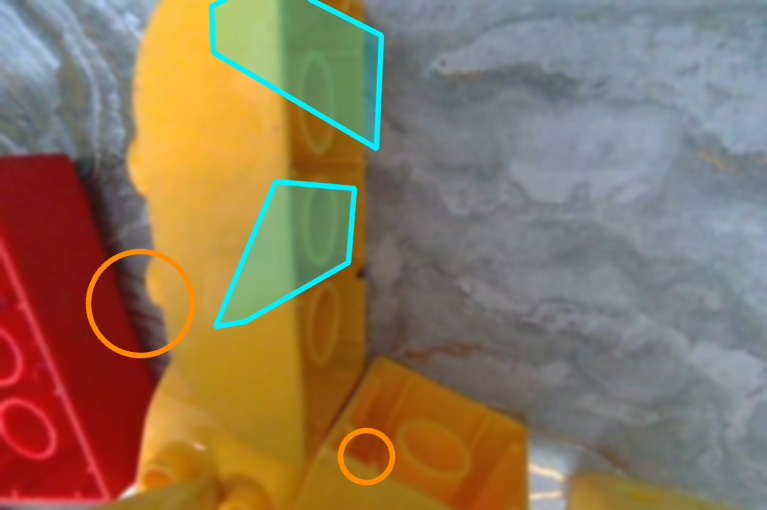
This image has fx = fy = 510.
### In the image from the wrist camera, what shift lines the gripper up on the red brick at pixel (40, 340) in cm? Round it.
Left: 6 centimetres and up: 3 centimetres.

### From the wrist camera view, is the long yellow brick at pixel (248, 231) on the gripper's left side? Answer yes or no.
Yes.

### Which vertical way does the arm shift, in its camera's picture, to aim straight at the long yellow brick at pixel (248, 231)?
Up.

